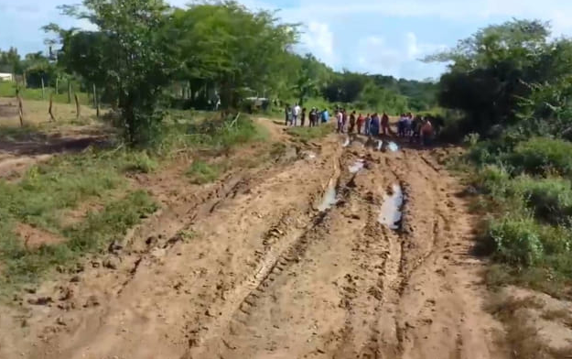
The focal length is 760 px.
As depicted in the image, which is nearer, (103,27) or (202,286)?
(202,286)

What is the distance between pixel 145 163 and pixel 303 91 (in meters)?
33.6

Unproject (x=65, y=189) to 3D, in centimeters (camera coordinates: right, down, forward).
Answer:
(-442, 19, 1518)

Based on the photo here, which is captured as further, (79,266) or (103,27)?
(103,27)

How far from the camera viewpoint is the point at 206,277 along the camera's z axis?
1090 cm

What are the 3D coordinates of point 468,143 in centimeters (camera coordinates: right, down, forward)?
(705, -140, 2928)

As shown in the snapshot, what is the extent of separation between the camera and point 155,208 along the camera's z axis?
14.8 meters

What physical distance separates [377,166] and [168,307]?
46.0ft

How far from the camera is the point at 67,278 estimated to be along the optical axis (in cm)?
1050

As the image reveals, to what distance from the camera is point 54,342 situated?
8.35m

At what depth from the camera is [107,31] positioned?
20.9 metres

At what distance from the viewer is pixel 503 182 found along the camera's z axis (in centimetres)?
1812

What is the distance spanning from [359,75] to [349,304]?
60710 mm

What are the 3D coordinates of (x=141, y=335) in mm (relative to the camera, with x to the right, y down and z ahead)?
(-1656, 1787, 8665)

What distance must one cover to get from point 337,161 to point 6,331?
15842 millimetres

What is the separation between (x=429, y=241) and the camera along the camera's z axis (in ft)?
44.9

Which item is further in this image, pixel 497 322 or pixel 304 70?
pixel 304 70

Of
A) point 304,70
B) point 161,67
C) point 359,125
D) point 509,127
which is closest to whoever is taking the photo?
point 161,67

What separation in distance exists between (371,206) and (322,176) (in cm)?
395

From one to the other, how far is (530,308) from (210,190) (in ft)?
29.7

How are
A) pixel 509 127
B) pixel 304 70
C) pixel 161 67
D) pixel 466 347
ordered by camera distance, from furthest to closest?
1. pixel 304 70
2. pixel 509 127
3. pixel 161 67
4. pixel 466 347

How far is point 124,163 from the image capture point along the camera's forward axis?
19.0 metres

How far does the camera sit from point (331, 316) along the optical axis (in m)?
9.55
